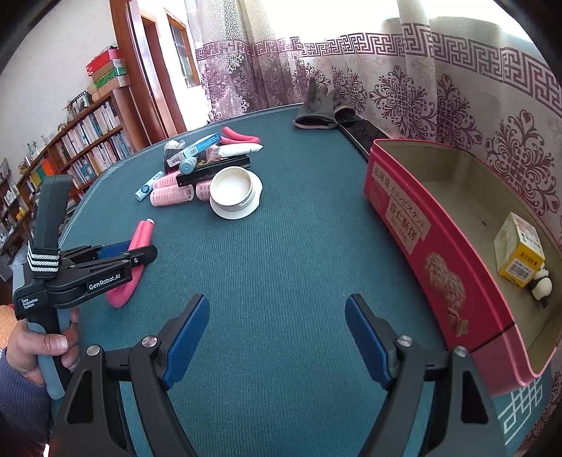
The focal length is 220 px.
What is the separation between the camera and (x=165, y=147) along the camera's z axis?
0.402m

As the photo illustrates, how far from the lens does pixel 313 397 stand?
4.51 inches

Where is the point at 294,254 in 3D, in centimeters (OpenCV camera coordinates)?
(1.7, 1.3, 20.0)

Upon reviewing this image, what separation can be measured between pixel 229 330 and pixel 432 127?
0.358m

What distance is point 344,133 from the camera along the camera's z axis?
359 mm

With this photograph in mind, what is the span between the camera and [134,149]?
1.141m

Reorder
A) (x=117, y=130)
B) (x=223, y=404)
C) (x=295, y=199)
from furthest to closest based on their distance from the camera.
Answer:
(x=117, y=130), (x=295, y=199), (x=223, y=404)

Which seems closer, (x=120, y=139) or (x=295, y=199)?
(x=295, y=199)

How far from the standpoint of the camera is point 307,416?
0.106 metres

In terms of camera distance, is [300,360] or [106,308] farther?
[106,308]

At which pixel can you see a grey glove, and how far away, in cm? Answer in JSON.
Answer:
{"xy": [318, 109], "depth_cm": 40.7}

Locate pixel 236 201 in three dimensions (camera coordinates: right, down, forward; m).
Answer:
(-0.045, -0.043, 0.235)

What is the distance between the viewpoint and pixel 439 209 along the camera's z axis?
109mm

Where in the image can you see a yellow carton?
[520, 249]

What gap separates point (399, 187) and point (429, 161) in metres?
0.128

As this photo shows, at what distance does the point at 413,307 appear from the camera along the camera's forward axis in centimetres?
14.0

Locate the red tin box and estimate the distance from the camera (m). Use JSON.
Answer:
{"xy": [404, 218], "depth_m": 0.152}

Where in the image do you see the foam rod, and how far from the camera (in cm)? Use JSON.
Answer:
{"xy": [142, 232], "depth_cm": 22.8}

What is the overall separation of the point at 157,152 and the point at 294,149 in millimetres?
395

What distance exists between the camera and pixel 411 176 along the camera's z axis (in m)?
0.134
